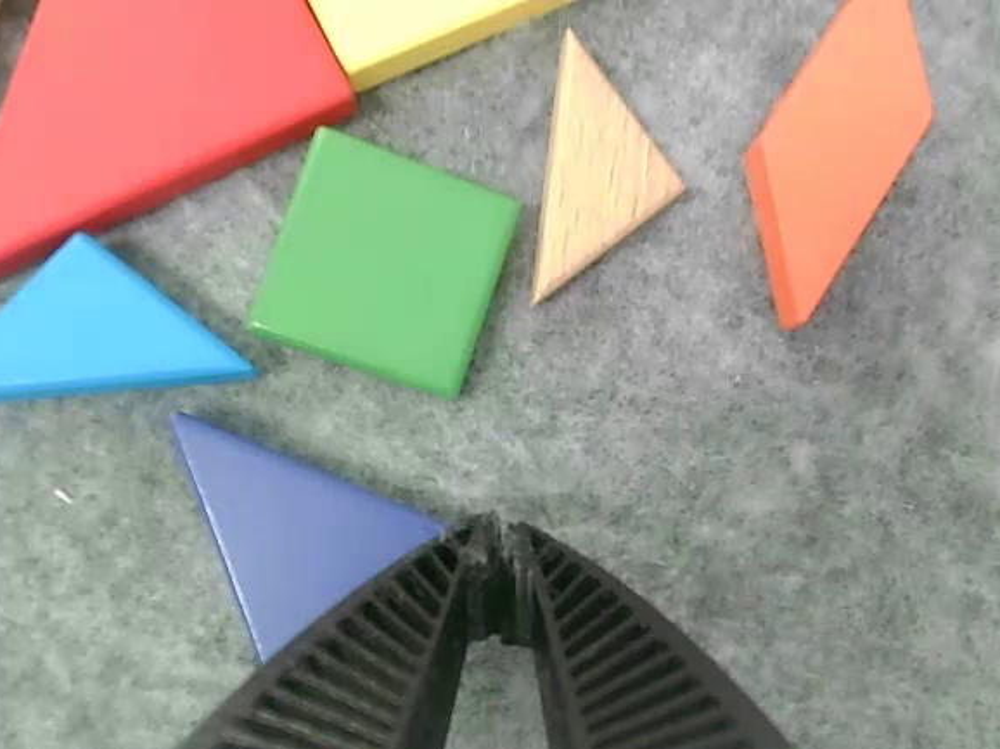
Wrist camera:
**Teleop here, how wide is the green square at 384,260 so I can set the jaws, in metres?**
Approximately 0.035 m.

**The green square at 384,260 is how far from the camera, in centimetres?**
Approximately 12.7 cm.

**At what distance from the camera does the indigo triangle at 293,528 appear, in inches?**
Approximately 4.8 in.

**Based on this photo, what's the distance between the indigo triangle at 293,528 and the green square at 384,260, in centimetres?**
Approximately 4.5 cm.

